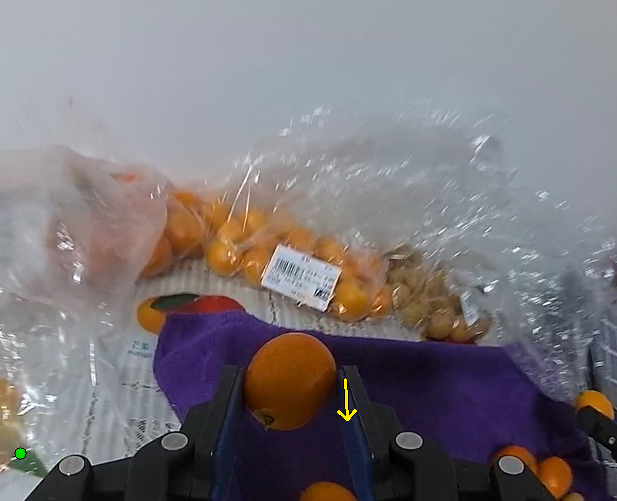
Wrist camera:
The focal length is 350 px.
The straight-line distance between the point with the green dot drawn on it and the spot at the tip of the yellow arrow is 7.1 inches.
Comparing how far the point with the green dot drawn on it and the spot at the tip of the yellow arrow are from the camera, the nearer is the spot at the tip of the yellow arrow.
